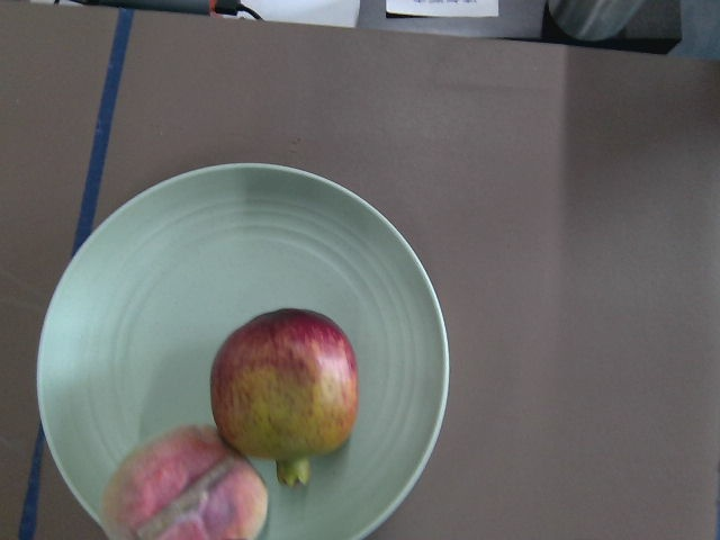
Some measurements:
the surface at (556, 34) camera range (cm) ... 35.8
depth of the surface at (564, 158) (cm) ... 32.4
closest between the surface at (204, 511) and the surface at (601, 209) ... surface at (204, 511)
